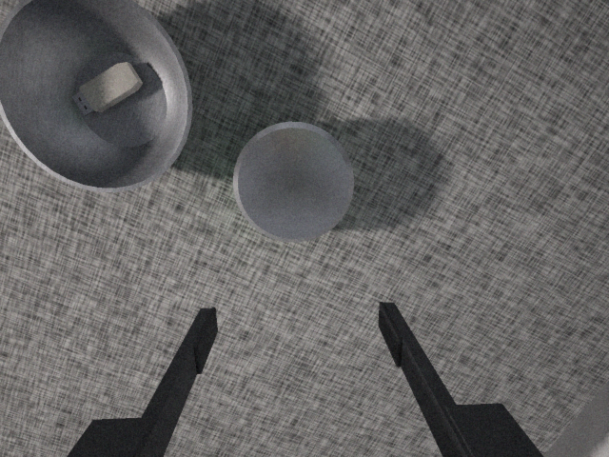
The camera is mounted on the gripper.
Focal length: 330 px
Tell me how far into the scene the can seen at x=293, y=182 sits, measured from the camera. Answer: About 22.5 centimetres.
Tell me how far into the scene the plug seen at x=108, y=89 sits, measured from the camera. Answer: About 22.5 centimetres.
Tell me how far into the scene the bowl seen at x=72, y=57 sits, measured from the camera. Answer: About 22.3 centimetres.
